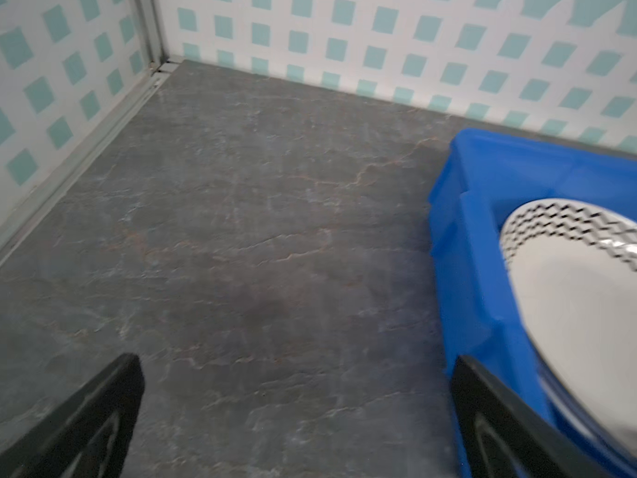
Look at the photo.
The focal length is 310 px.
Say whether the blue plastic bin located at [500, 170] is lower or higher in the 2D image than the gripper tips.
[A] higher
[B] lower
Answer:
[A]
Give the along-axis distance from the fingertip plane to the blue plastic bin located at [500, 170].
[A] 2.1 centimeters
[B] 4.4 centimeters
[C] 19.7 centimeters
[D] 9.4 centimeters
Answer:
[C]
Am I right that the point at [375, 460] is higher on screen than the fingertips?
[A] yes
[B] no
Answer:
[B]
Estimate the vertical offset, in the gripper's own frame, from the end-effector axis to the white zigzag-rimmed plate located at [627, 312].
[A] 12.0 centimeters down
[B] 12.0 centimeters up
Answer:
[A]
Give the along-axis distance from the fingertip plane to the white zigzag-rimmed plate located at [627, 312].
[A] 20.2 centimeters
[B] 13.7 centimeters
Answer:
[B]
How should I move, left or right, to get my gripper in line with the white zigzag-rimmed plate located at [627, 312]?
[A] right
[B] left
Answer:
[A]
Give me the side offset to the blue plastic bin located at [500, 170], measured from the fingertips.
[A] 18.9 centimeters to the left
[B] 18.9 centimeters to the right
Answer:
[B]
